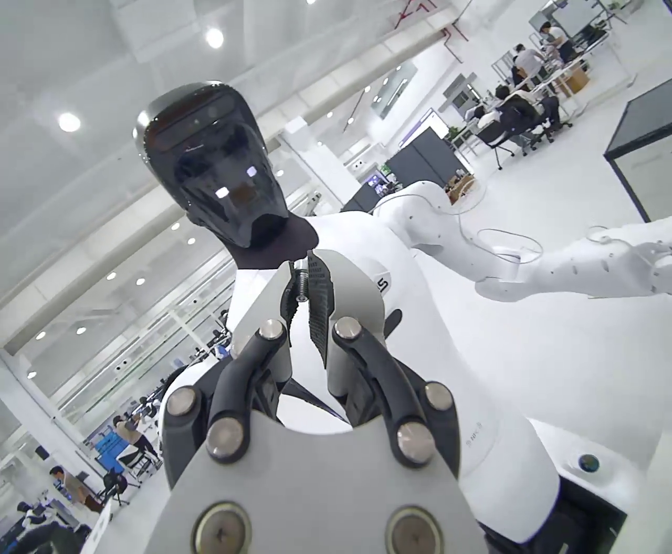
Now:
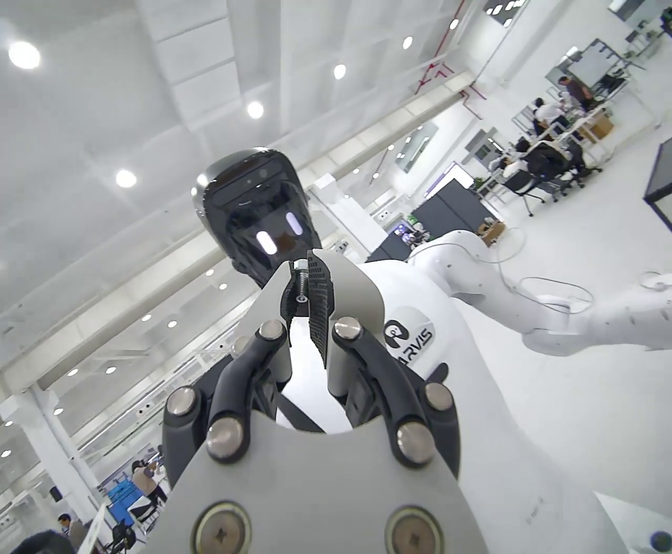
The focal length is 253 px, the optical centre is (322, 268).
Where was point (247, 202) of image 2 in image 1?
[198, 147]
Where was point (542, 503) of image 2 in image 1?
[481, 425]
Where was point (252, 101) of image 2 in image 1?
[211, 27]
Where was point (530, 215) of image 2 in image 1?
[499, 168]
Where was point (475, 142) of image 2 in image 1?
[453, 89]
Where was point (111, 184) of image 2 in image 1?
[53, 129]
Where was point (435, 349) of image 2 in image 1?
[390, 296]
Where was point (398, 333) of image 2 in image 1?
hidden
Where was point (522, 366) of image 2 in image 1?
[479, 311]
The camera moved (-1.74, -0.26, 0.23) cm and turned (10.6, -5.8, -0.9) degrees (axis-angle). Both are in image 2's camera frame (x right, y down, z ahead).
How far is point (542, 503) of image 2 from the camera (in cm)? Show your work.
Same point in image 1: (481, 425)
Lens distortion: too large to triangulate
Depth ≈ 28.9 cm
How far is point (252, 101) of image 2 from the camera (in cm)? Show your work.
Same point in image 1: (211, 27)
Lens distortion: too large to triangulate
Depth ≈ 333.2 cm
